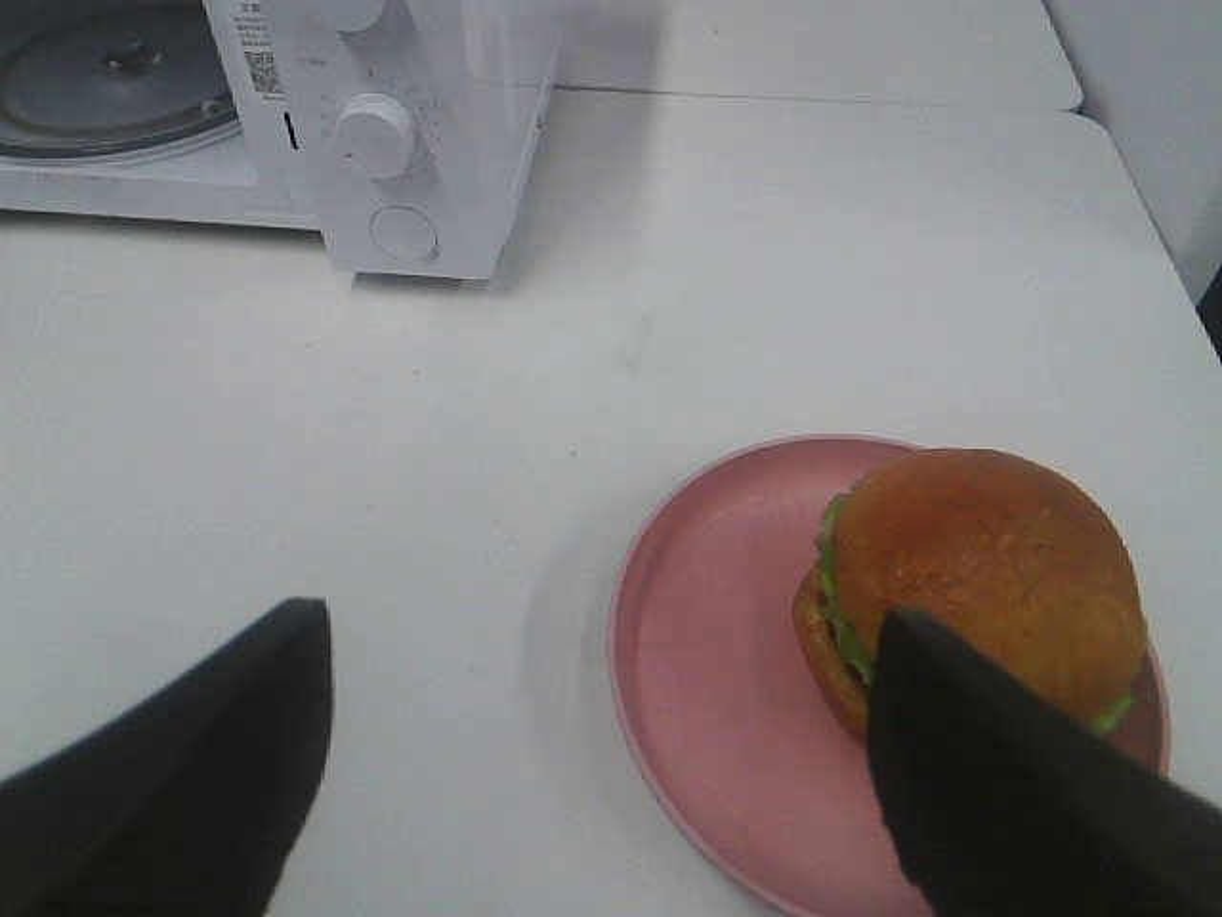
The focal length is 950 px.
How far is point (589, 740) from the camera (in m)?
0.362
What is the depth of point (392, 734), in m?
0.364
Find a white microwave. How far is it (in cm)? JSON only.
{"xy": [411, 134], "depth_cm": 45.6}
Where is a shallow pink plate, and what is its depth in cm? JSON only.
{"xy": [716, 707], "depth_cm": 36.2}
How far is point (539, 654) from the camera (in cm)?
38.7
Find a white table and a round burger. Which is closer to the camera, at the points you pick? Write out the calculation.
White table: pixel (478, 459), depth ≈ 45.8 cm
Round burger: pixel (993, 574), depth ≈ 29.3 cm
Depths: 29.3 < 45.8
Closer: round burger
